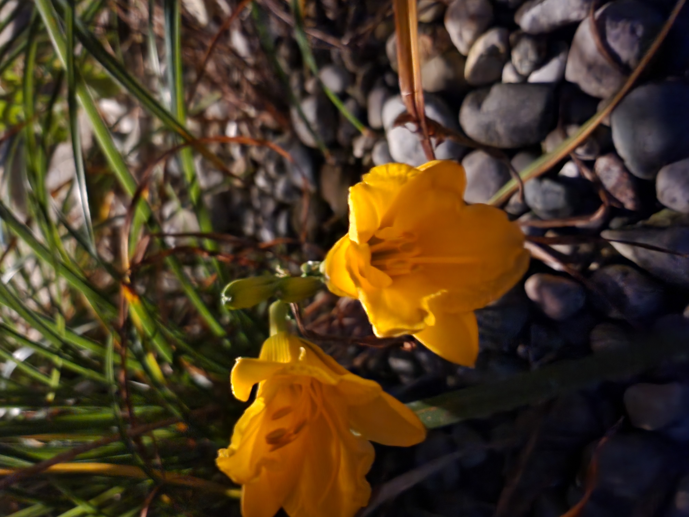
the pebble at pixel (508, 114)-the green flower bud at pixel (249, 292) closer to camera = The green flower bud
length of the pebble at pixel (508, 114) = 3.9 centimetres
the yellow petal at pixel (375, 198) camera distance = 18.4 centimetres
